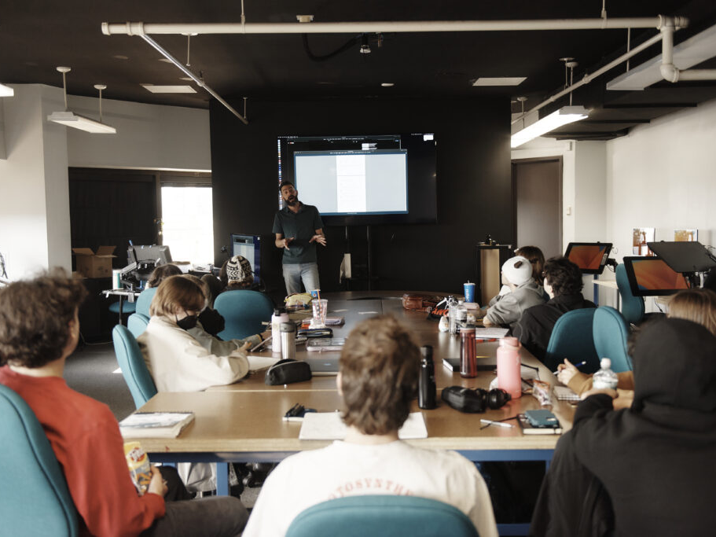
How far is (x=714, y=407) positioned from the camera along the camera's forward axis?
1.34 meters

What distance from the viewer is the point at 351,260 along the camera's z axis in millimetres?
7830

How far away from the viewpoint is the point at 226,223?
7.91 m

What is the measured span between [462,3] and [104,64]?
3939 millimetres

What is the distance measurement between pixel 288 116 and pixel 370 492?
7.10 m

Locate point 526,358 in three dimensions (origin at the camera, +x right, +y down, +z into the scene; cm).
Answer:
(79, 42, 279)

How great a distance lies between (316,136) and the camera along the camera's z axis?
25.1ft

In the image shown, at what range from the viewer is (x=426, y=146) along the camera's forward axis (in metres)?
7.59

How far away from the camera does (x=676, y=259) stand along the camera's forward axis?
467 centimetres

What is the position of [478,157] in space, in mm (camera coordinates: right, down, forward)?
(1587, -1463, 7828)

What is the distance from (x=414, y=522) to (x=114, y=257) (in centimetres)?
798

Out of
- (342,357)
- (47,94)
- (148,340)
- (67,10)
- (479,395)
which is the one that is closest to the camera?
(342,357)

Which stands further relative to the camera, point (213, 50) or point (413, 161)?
point (413, 161)

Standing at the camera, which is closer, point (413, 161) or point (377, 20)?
point (377, 20)

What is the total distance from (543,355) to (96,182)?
7124 mm

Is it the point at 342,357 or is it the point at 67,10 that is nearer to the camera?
the point at 342,357

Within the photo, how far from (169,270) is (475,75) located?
171 inches

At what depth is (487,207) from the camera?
7.92 m

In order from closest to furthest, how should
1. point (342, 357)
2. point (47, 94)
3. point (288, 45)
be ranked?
point (342, 357) → point (288, 45) → point (47, 94)

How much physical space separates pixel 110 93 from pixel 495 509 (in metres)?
7.39

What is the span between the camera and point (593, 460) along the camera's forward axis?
4.68 ft

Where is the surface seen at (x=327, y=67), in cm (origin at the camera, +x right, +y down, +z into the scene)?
(-33, -215, 637)

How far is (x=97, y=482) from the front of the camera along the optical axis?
4.67ft
